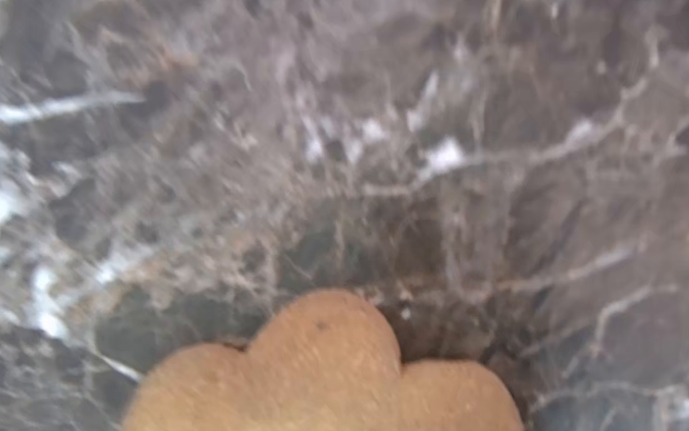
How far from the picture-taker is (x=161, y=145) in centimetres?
11.6

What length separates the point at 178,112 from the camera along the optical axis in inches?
4.52

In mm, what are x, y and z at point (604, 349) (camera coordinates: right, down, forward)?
(64, 31, 98)

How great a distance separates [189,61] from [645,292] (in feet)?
0.41

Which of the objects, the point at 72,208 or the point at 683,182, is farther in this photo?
the point at 72,208

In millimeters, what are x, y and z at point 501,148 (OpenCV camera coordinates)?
(38, -15, 102)

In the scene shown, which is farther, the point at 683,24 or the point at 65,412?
the point at 65,412

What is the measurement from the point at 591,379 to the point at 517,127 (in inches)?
2.39

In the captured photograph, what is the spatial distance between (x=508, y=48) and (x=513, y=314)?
0.06 metres

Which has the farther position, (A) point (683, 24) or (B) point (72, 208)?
(B) point (72, 208)

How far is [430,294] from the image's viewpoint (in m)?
0.10

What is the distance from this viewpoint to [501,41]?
102 millimetres

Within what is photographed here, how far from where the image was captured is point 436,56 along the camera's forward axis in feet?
0.34

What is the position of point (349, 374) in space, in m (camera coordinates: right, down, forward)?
(0.001, 0.037, 0.101)

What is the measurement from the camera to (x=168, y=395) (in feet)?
0.36

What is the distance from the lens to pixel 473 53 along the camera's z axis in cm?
10.3

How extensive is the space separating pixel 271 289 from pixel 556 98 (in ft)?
0.27

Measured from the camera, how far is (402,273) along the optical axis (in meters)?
0.11

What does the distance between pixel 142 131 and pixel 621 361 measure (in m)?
0.13

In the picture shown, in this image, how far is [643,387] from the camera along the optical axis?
9.7cm

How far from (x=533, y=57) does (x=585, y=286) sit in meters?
0.05
